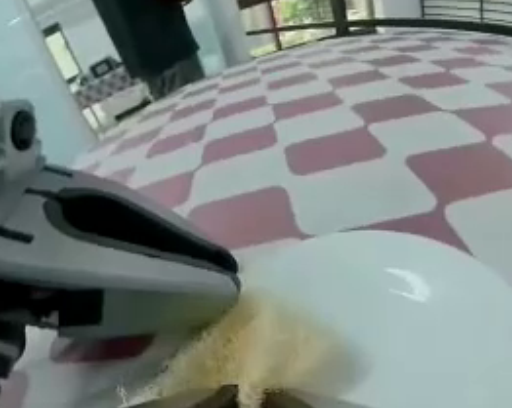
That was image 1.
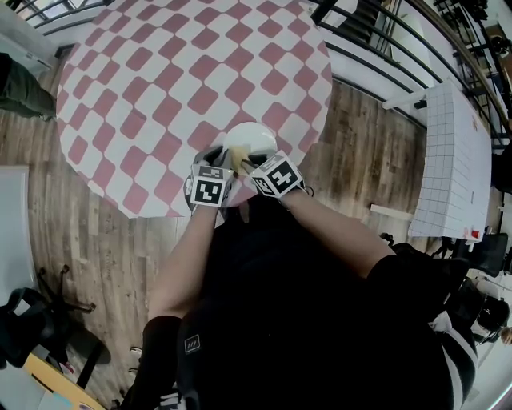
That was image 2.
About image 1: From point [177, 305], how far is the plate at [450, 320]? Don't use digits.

One hundred seventeen millimetres

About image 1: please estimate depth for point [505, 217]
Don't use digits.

One hundred forty-nine millimetres

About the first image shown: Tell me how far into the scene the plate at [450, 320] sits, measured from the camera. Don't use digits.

One hundred seven millimetres

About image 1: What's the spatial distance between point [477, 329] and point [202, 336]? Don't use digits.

One hundred twenty-three millimetres

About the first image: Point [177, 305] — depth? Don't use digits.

One hundred ten millimetres

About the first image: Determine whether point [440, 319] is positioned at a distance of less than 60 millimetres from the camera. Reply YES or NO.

NO

